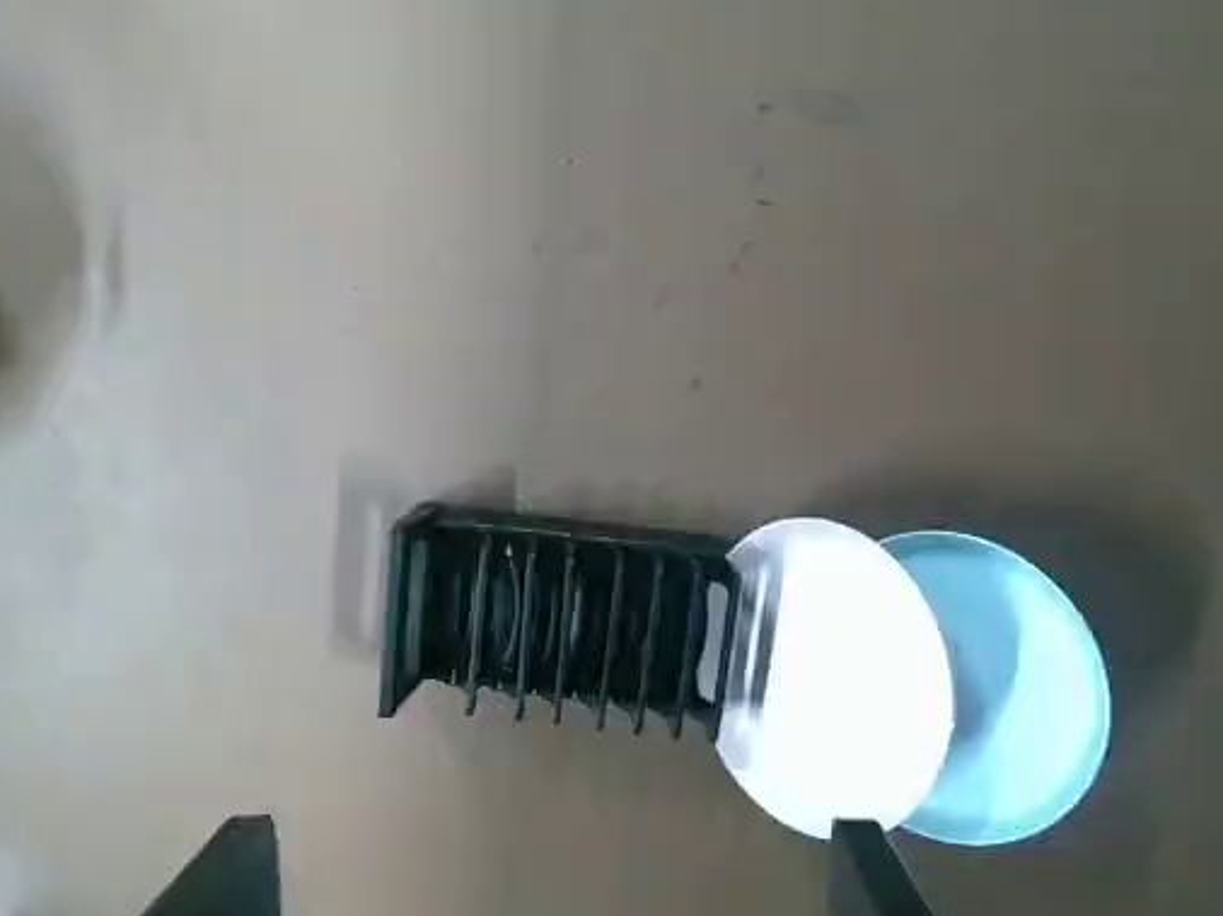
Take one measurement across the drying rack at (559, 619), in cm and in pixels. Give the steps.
True size ≈ 21.6 cm
Opposite edges: (384, 607), (733, 632)
Size in the image = √((733 − 384)² + (632 − 607)²) = 350 px
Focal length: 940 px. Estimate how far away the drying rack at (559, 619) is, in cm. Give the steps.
Distance from the camera = focal length × true size / size in the image = 940 × 21.6 / 350 = 58.0 cm
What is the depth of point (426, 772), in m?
0.648
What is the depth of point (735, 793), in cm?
64.5
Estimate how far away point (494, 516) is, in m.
0.607
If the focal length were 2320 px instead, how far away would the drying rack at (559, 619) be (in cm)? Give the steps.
Distance from the camera = focal length × true size / size in the image = 2320 × 21.6 / 350 = 143.2 cm
